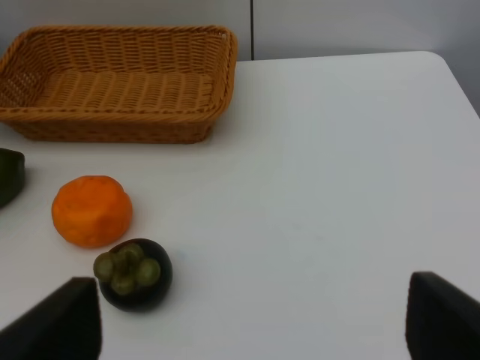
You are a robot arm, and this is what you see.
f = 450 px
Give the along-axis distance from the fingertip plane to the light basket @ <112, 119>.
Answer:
37.7 centimetres along the approach axis.
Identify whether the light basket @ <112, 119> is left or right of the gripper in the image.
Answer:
For the light basket @ <112, 119>, it's left.
